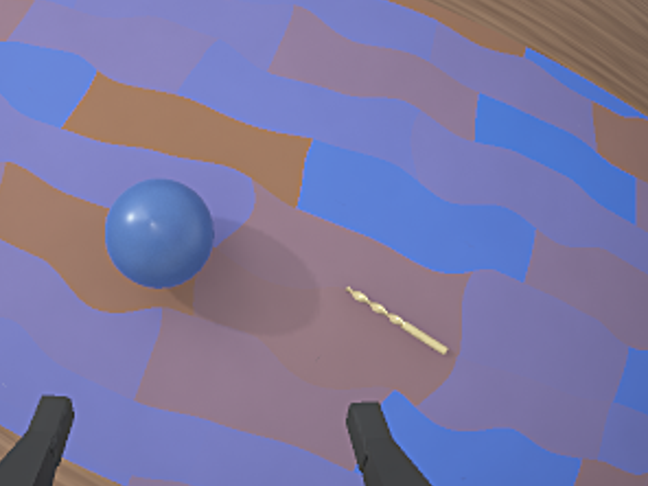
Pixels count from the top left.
<question>What distance is the spot at pixel (101, 346) from the camera at? Tell me briefly.</question>
<answer>Around 25.1 centimetres.</answer>
<question>From this vantage point, how far off is the ball at (158, 233)? Tell me briefly.</question>
<answer>Around 21.5 centimetres.</answer>
<question>farther from camera: the spot at pixel (261, 103) than the spot at pixel (206, 467)? (Y/N)</question>
<answer>Y</answer>
<question>Which of the spot at pixel (281, 419) and the spot at pixel (349, 121) is at the front, depth-wise? Answer in a sentence.</question>
<answer>Pretty sure it's the spot at pixel (281, 419).</answer>
<question>What is the distance between the camera and the spot at pixel (239, 42)? Tell me briefly.</question>
<answer>30.2 centimetres.</answer>
<question>Give me the range from the camera to the spot at pixel (226, 132). Tell me briefly.</question>
<answer>28.8 centimetres or so.</answer>
<question>What's the as-the-crow-flies distance from the ball at (158, 233) to the spot at pixel (349, 121)? Tell me briefly.</question>
<answer>Looks like 14.6 centimetres.</answer>
